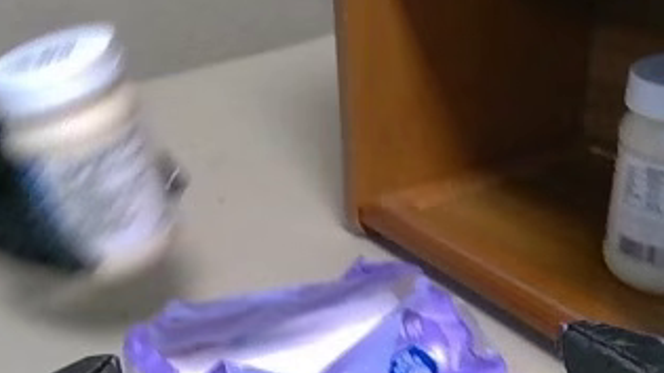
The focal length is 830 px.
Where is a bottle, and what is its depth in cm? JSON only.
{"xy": [62, 102], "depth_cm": 32.0}
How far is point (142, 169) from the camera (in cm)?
34.8
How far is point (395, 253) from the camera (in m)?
0.455
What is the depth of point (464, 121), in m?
0.477
